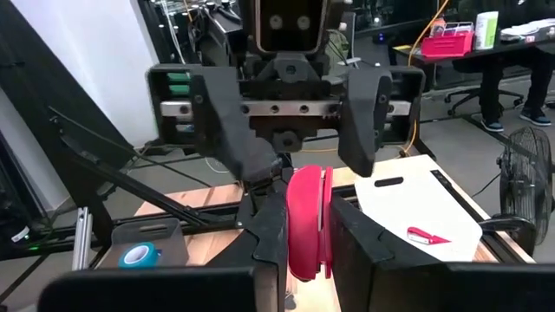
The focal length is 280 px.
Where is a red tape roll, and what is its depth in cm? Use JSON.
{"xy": [310, 224], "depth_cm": 9.5}
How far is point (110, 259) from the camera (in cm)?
52.6
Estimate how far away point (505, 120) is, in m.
2.506
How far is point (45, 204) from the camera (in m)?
2.439
